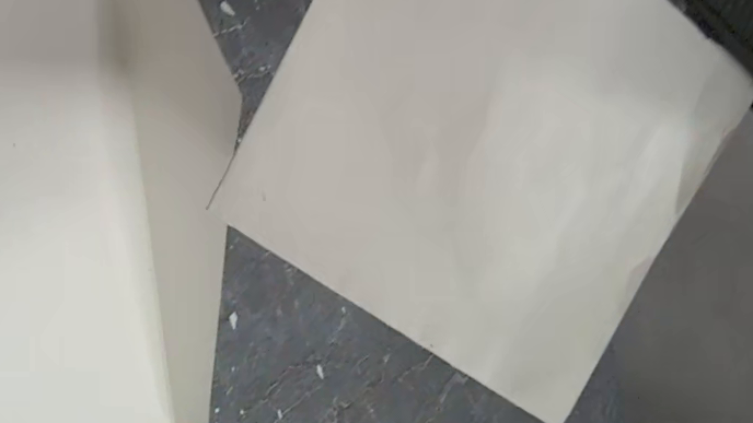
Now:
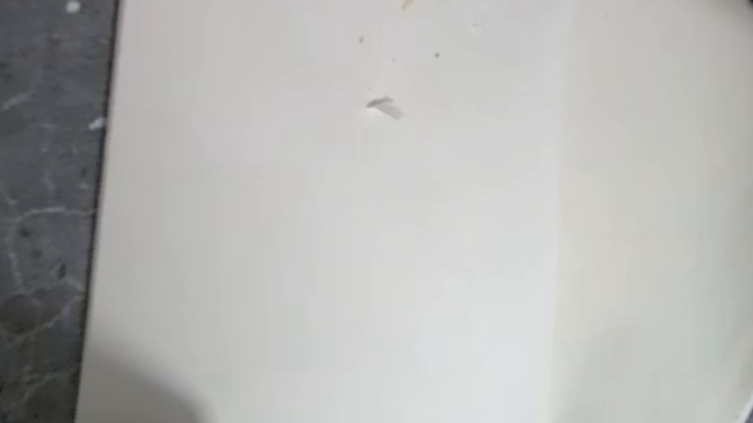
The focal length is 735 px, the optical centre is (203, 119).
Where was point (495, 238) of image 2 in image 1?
[78, 207]
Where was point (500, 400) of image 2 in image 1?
[107, 288]
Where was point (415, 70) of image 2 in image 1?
[7, 137]
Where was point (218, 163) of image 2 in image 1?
out of view
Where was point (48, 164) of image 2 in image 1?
out of view
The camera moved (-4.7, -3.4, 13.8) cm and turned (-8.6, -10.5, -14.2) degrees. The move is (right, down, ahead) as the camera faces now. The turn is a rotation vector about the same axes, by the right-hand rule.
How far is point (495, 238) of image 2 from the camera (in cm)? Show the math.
Same point in image 1: (78, 207)
Lens distortion: small
Without the rotation = (78, 207) rotated by (8.6, 10.5, 14.2) degrees = (209, 80)
Disparity in x = 209 - 495 = -286 px
Pixels from centre = 209 - 203 = 6 px
Depth = (focal length · move right - pixels from centre · move ahead) / disparity = (735 · (-4.7) - 6 · 13.8) / (-286) = (-3454.5 - 82.8) / (-286) = -3537.3 / (-286) = 12.4 cm
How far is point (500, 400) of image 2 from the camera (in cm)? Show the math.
Same point in image 1: (107, 288)
Lens distortion: small, but non-square pixels can throw off triangulation
Depth by eye ≈ 13.2 cm
